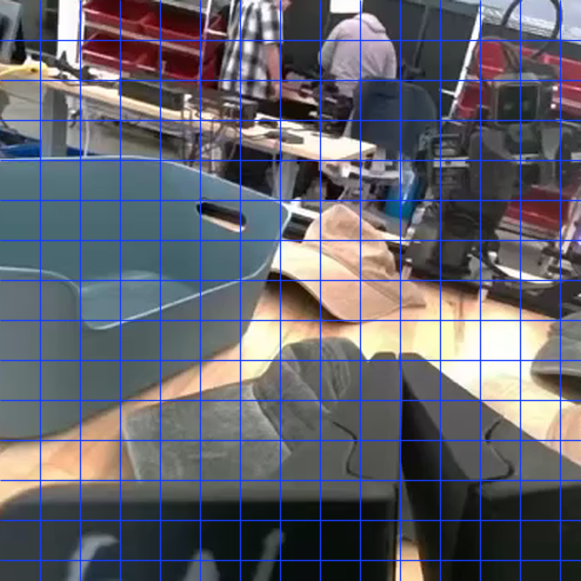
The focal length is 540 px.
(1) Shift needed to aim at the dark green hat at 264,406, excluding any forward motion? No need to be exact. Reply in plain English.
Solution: To face the dark green hat at 264,406 head-on, the hand should translate 0.06 m left and 0.12 m down.
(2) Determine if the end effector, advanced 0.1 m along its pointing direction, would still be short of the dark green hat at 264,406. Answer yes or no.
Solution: yes
